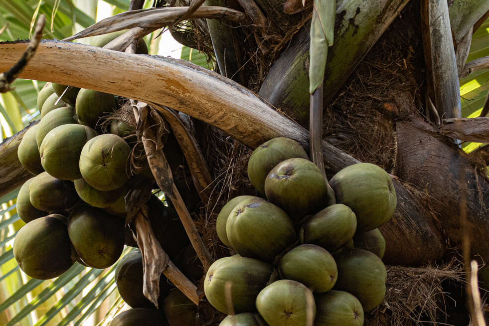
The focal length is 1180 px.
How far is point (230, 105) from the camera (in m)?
2.275
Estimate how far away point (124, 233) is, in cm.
252.2
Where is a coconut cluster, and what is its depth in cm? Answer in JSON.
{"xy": [297, 269], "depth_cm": 210.1}
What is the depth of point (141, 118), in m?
2.335
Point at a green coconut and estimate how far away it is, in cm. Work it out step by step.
Position in the image: (259, 229)
Edges: (228, 220), (295, 240)
Span in pixels = √((295 − 228)² + (240 − 220)²) = 70 px
True span ≈ 12.8 cm
Distance = focal length × true span / span in pixels = 1180 × 12.8 / 70 = 215.8 cm
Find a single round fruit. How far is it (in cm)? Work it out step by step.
Position in the image: (236, 283)
Edges: (206, 297), (272, 267)
Span in pixels = √((272 − 206)² + (297 − 267)²) = 72 px
True span ≈ 13.2 cm
Distance = focal length × true span / span in pixels = 1180 × 13.2 / 72 = 216.3 cm
